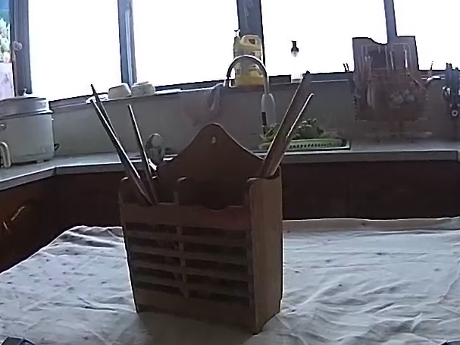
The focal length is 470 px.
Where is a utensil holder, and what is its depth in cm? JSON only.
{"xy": [198, 261], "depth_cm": 42.1}
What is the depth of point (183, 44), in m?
2.232
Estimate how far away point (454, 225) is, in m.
0.667
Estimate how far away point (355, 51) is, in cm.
178.8
